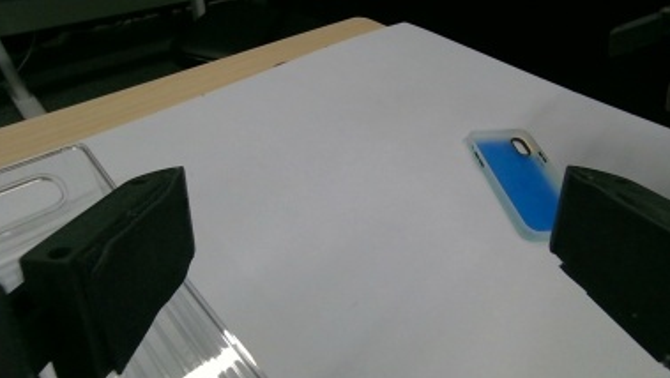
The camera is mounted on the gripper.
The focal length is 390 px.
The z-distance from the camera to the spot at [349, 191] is 35.4 cm.
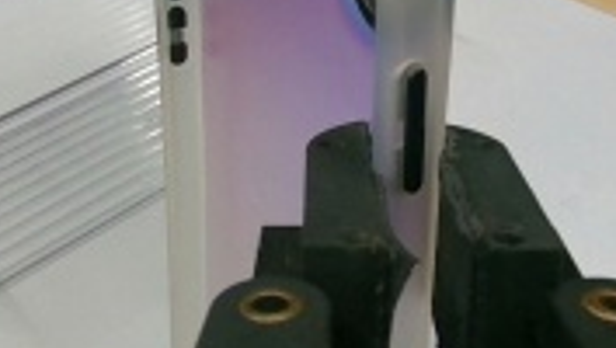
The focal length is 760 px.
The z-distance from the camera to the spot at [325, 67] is 11.9 cm.
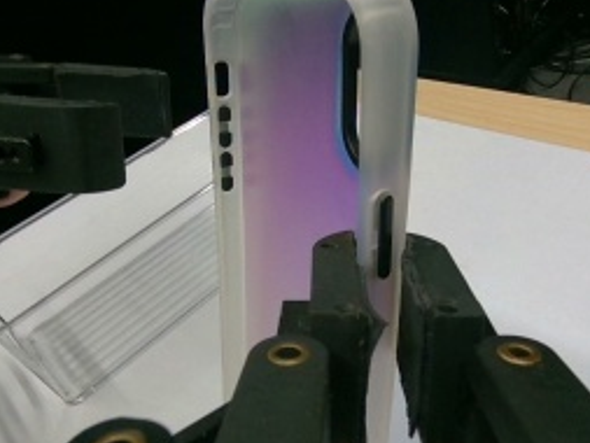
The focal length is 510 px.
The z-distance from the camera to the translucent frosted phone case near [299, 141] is 12.1 cm.
